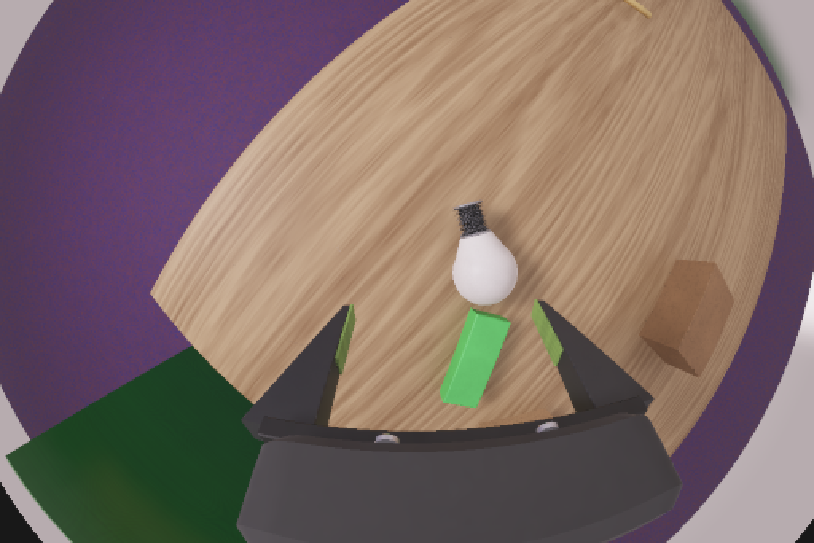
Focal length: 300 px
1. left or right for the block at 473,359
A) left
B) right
B)
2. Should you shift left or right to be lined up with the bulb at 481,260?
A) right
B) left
A)
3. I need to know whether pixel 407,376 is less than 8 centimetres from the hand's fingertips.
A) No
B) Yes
A)
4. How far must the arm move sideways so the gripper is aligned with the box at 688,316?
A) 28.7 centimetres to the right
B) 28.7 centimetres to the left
A)
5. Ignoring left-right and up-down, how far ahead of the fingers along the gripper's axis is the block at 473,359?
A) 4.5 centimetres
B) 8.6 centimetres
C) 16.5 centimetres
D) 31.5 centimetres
B)
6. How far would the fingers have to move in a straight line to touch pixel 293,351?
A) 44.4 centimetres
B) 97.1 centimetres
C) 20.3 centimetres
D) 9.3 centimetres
C)
